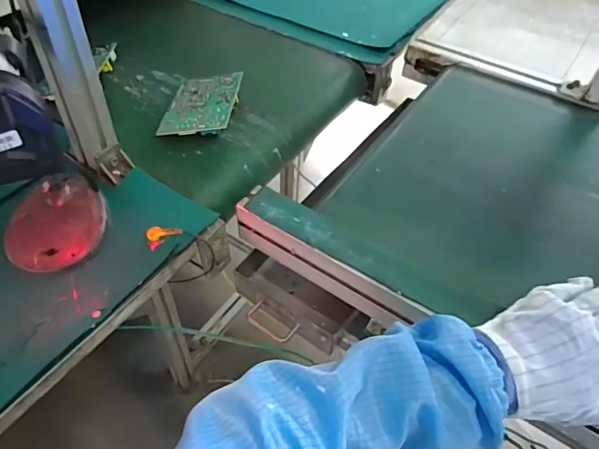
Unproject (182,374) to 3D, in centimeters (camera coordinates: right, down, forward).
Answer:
(-26.9, 34.7, 106.2)

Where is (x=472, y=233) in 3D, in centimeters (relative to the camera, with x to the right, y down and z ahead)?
(19.0, 1.0, 51.9)

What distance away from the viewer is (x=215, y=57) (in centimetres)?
77.9

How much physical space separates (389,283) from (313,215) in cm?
11.1

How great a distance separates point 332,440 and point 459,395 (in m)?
0.103

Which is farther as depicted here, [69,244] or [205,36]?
[205,36]

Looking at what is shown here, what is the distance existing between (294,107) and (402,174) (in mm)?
211

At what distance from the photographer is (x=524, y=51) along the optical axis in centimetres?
199.0

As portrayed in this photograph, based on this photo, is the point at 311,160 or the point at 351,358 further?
the point at 311,160

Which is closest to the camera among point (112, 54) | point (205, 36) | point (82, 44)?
point (82, 44)

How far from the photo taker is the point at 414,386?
327 mm

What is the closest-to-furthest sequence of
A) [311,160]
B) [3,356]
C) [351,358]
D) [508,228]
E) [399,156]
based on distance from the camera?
1. [351,358]
2. [3,356]
3. [508,228]
4. [399,156]
5. [311,160]

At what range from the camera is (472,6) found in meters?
2.527

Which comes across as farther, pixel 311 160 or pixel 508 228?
pixel 311 160

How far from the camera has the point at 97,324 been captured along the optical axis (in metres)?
0.442

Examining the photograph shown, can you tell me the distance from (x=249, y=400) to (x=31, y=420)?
118.0 cm

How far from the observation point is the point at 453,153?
58.8 cm

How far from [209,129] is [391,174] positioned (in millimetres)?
242

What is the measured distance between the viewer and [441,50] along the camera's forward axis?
748 mm

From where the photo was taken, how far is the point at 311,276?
0.517 meters

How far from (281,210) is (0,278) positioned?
11.76 inches

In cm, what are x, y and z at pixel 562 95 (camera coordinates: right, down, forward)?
(37.2, -18.3, 67.4)

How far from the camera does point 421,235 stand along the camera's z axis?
0.503 meters
